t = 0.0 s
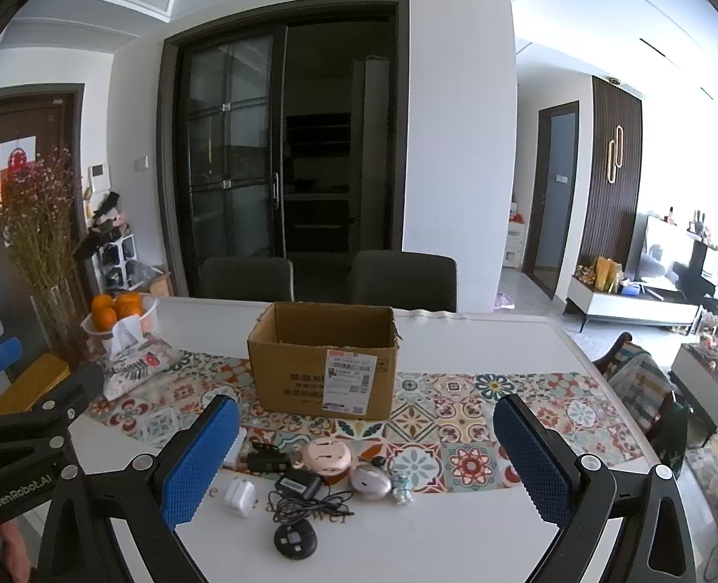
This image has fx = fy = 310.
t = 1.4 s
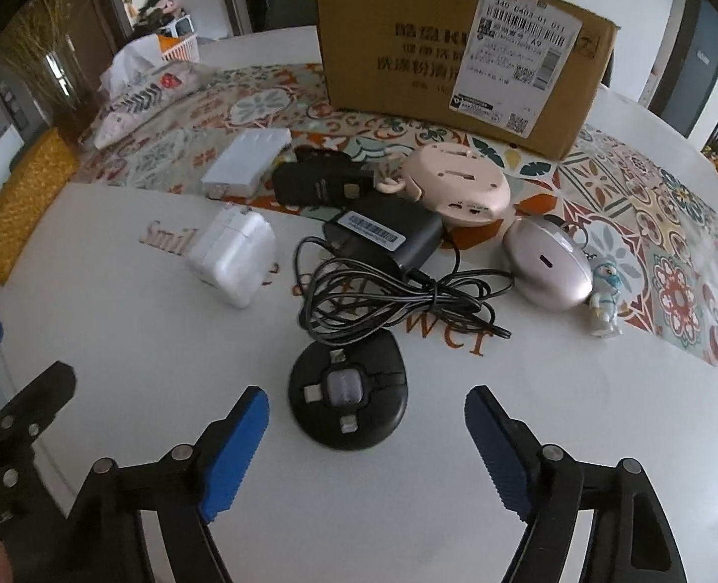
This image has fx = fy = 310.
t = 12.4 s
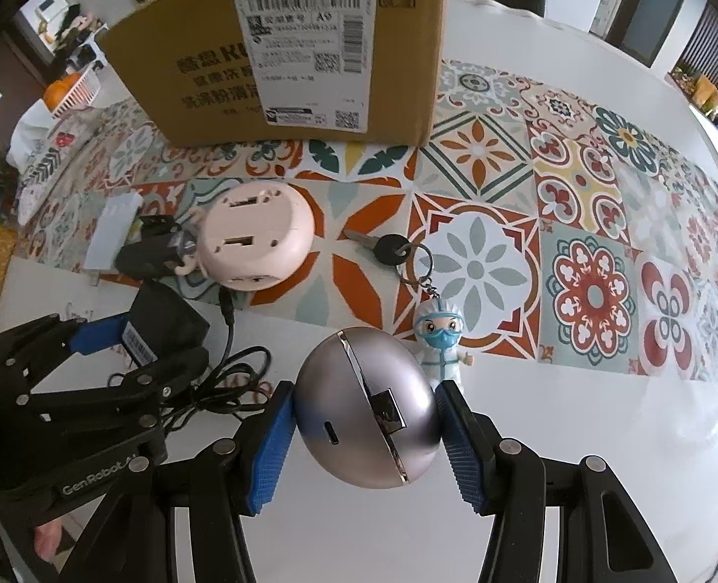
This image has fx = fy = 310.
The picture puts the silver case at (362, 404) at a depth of 9 centimeters.
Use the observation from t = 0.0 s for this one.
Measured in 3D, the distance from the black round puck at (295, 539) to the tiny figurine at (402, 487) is 16 centimeters.
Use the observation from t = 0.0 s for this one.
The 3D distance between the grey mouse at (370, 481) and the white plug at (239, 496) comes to 18 centimeters.
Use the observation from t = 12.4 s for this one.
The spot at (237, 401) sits 16 centimeters from the camera.
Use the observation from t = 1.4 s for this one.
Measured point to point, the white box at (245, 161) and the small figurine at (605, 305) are 27 centimeters apart.
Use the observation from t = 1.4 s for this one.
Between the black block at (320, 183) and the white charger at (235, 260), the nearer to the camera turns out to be the white charger.
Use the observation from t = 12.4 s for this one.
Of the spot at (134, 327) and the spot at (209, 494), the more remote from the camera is the spot at (134, 327).
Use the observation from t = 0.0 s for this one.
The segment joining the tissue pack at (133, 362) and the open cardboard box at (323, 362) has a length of 46 centimeters.
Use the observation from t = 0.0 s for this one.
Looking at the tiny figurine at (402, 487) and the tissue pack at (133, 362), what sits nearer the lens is the tiny figurine.
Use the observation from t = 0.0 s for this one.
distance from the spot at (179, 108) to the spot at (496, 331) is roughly 221 centimeters
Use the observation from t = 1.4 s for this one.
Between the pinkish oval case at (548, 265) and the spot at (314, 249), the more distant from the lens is the spot at (314, 249).
